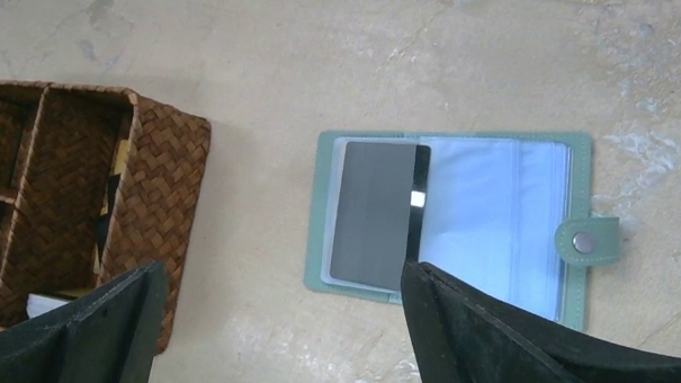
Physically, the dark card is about 90 mm in length.
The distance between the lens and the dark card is 307 mm.
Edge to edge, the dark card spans 47 mm.
